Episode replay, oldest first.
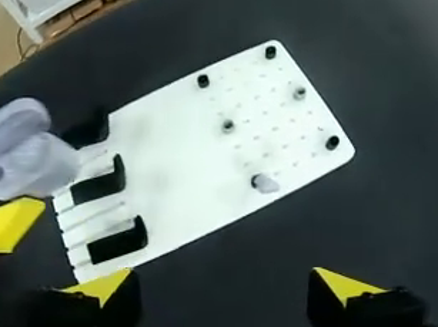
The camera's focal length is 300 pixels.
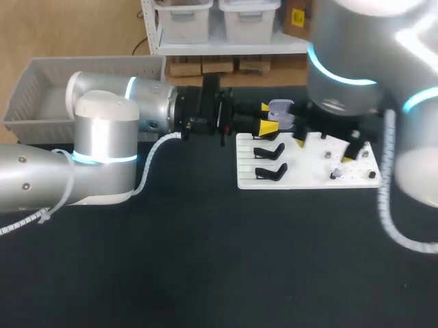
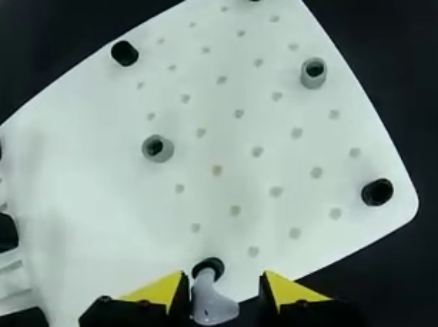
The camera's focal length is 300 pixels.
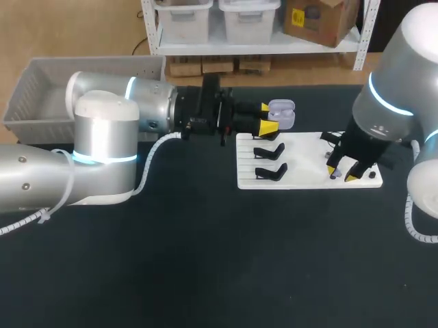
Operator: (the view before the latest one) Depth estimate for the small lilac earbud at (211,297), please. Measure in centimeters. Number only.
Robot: 9.6
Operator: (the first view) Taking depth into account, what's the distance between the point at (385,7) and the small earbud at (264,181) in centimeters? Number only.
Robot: 31.8
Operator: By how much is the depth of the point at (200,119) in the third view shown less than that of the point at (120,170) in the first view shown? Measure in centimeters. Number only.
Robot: 11.1
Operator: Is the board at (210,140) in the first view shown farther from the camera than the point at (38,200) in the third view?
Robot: yes
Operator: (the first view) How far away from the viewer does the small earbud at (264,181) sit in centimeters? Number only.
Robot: 23.8
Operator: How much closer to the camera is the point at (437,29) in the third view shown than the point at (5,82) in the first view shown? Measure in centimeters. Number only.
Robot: 24.3
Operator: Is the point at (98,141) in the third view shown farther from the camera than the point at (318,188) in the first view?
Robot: no
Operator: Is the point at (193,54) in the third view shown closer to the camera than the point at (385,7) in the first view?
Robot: yes
